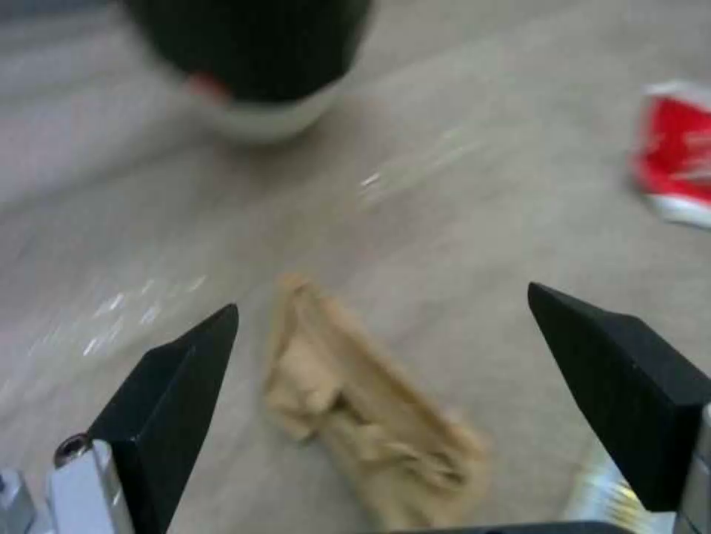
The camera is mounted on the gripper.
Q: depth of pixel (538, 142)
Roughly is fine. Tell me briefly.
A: About 0.41 m from the camera.
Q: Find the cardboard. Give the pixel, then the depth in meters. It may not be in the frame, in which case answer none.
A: (355, 416), 0.23 m
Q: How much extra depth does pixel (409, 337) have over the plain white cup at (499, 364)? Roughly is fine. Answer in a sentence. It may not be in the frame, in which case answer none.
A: none
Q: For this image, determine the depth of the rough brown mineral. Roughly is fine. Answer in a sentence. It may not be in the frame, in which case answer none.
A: none
